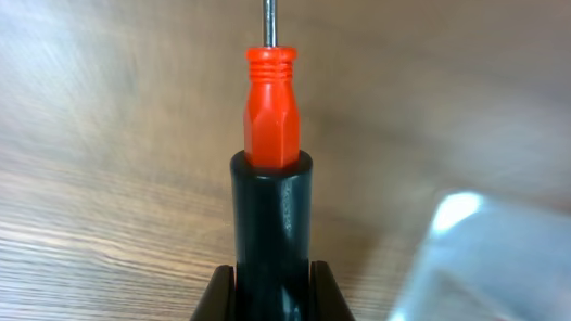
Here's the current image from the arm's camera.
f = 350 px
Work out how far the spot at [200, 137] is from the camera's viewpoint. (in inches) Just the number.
6.8
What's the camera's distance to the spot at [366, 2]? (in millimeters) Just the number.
179
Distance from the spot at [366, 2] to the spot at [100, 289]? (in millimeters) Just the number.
199
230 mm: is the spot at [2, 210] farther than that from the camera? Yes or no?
no
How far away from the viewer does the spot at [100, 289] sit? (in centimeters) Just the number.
17.7
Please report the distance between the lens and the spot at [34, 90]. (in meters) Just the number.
0.153
